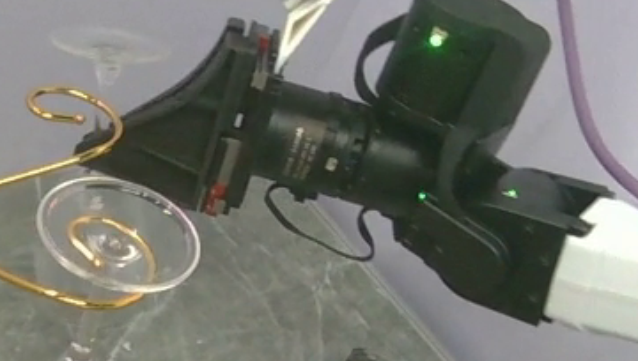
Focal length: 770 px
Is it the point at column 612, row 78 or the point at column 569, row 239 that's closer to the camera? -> the point at column 569, row 239
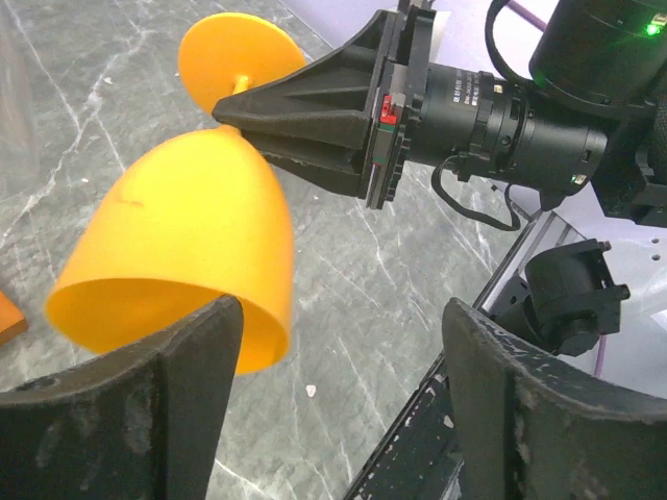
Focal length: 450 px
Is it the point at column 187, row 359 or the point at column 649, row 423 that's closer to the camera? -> the point at column 649, row 423
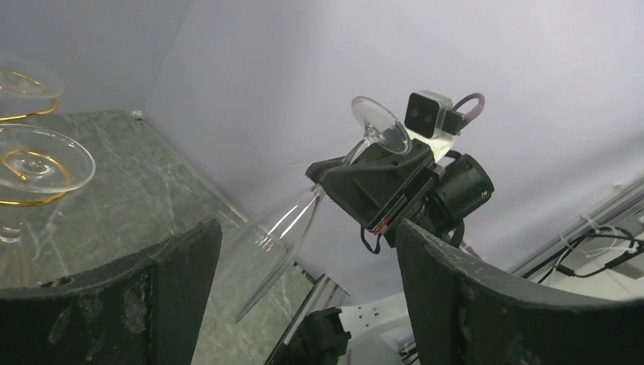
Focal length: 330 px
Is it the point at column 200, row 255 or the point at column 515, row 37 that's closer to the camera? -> the point at column 200, row 255
